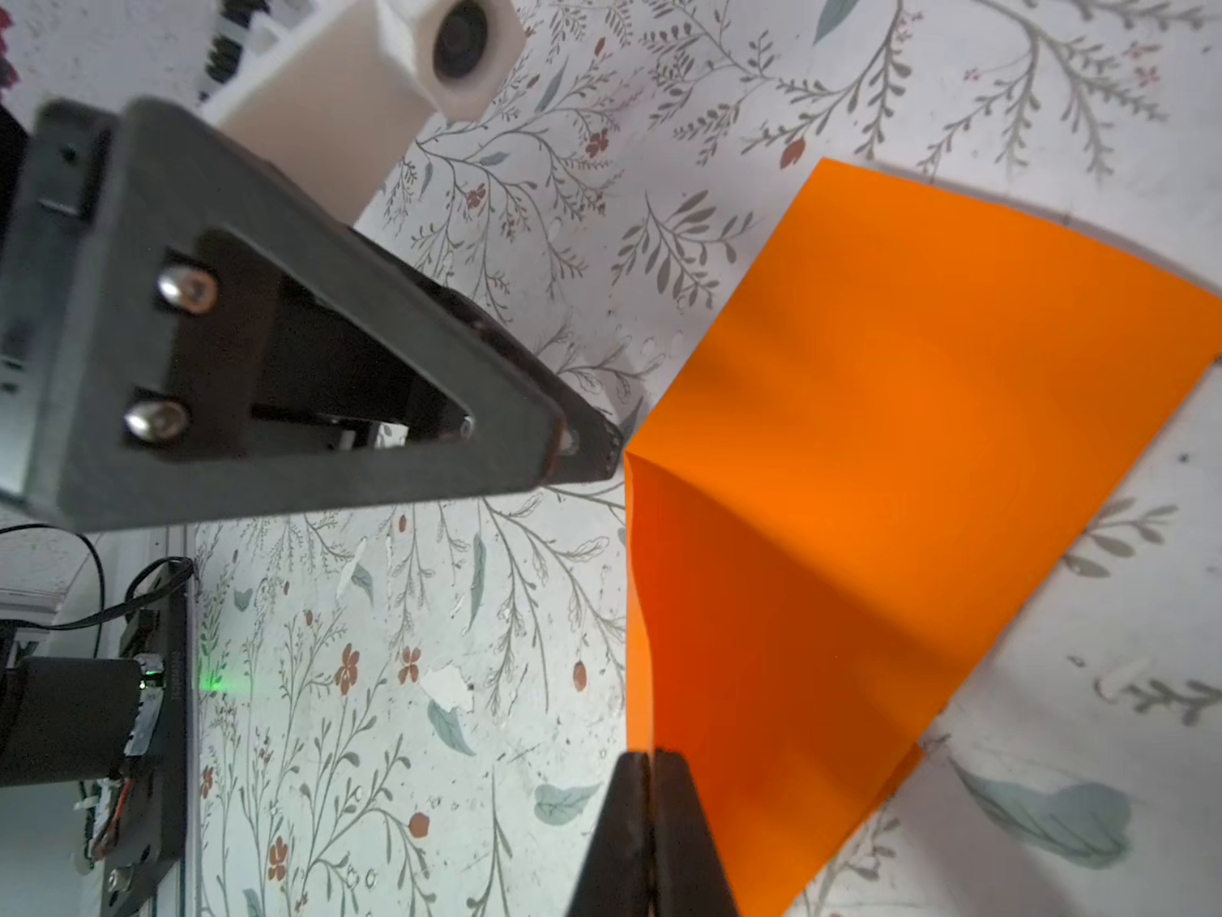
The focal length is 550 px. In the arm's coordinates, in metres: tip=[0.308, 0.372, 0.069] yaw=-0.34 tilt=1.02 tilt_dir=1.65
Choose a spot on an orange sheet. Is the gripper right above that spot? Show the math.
Orange sheet: at (942, 366)
Going straight down, the gripper lands at: (750, 770)
Gap right in the picture ≈ 0.057 m
Gap up in the picture ≈ 0.081 m
Picture right, in the arm's axes = (cos(yaw), sin(yaw)) = (cos(-0.34), sin(-0.34)) = (0.943, -0.333)
Picture up, in the arm's axes = (-sin(yaw), cos(yaw)) = (0.333, 0.943)
Move = gap right · picture right + gap up · picture up = 0.057 · (0.943, -0.333) + 0.081 · (0.333, 0.943) = (0.081, 0.057) m
Target = tip + move = (0.308, 0.372) + (0.081, 0.057) = (0.389, 0.429) m
Length of the move = √(0.081² + 0.057²) = 0.099 m
Lined up (within 0.02 m)? 0.099 ≥ 0.02, so no
